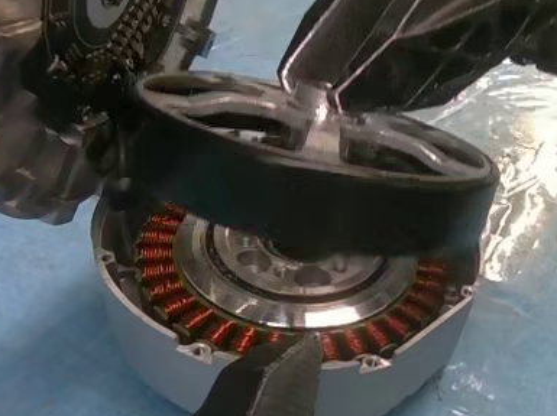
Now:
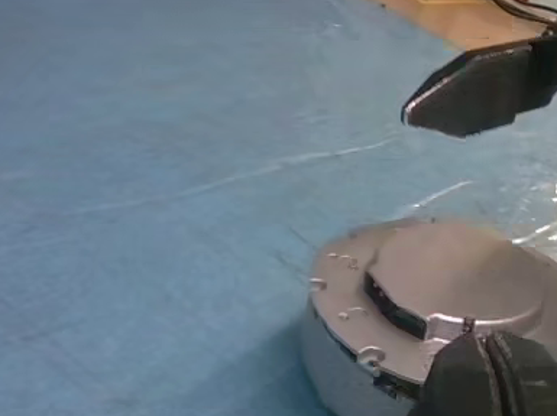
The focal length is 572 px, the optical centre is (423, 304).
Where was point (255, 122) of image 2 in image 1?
hidden
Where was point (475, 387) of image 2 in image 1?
on the gripper
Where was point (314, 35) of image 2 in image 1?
out of view
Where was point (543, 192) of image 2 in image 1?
hidden
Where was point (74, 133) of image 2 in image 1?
out of view
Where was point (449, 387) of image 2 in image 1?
on the gripper
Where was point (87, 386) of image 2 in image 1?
out of view
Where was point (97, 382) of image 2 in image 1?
out of view
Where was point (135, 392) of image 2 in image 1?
out of view
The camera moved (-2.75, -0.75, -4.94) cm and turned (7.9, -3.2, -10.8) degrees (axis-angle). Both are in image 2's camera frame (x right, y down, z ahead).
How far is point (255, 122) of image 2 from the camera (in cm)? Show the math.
Same point in image 1: hidden, so can't triangulate
Depth ≈ 32.8 cm
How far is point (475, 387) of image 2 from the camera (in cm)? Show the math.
Same point in image 1: it moves with the camera, so can't triangulate
Depth ≈ 7.6 cm
